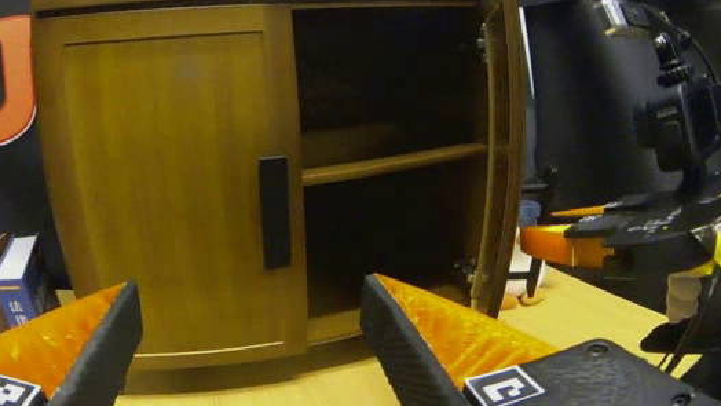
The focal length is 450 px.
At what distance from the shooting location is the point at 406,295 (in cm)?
14.8

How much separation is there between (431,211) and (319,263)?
23.3 cm

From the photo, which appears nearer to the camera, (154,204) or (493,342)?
(493,342)

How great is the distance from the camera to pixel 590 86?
0.976 metres

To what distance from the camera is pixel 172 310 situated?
1.546 ft

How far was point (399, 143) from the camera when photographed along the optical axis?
645mm

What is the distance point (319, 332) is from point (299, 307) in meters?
0.120

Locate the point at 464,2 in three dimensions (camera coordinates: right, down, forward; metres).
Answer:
(0.142, -0.270, 0.488)

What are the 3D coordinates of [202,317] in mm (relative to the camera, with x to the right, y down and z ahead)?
(-175, 163, 491)

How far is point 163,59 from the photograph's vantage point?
364 millimetres

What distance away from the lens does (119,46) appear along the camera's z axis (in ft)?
1.117

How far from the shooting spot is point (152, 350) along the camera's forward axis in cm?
48.5

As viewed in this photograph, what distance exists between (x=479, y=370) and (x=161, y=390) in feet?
1.965

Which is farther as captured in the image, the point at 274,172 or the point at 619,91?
the point at 619,91

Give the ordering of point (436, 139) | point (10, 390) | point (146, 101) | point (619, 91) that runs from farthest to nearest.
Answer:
point (619, 91) → point (436, 139) → point (146, 101) → point (10, 390)

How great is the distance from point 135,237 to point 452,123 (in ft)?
1.515

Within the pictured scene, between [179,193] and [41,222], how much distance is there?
55.1 centimetres

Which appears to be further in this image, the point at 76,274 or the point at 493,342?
the point at 76,274

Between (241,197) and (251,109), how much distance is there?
0.348 ft

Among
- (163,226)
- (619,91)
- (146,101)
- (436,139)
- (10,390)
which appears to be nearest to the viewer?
(10,390)

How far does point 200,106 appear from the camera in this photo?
1.304ft

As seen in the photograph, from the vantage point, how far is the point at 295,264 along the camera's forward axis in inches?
19.90

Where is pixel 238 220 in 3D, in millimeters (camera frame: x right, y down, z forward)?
(-128, 24, 459)
